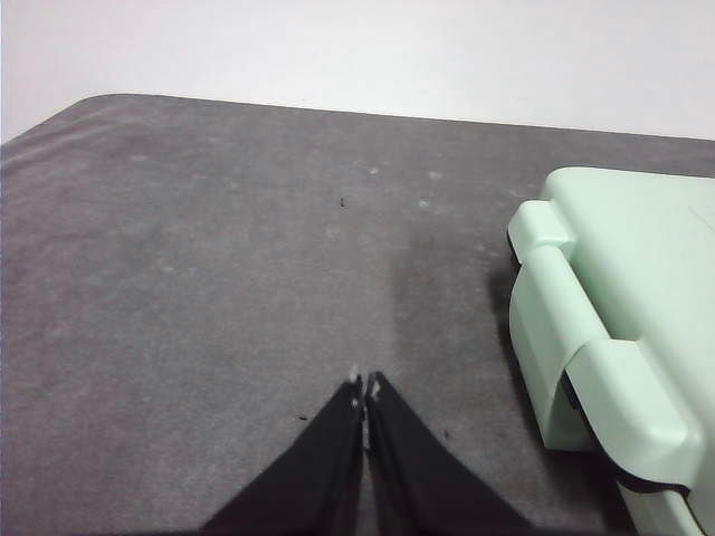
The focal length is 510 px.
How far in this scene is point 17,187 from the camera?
1.436 feet

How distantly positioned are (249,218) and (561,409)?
0.286 m

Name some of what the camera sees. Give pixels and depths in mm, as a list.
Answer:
- mint-green appliance [626, 324]: 215 mm

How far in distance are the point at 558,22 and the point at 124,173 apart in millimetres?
530

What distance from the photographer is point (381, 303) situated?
1.116ft

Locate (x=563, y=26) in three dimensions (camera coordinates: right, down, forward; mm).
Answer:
(244, -299, 629)

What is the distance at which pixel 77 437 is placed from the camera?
0.237 meters

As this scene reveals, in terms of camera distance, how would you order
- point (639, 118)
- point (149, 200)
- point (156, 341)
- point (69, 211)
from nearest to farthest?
point (156, 341) < point (69, 211) < point (149, 200) < point (639, 118)

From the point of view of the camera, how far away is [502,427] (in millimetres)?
260

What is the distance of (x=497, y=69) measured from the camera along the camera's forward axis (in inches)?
25.97

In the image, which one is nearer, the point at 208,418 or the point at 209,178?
the point at 208,418

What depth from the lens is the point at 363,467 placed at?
23.3cm

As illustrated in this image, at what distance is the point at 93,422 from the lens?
0.245 m

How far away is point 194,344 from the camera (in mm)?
294

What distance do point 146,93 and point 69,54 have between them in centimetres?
10.1

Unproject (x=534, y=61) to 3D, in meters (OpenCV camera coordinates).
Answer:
(0.216, -0.265, 0.653)

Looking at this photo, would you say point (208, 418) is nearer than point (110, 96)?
Yes

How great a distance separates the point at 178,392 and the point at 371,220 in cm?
22.7
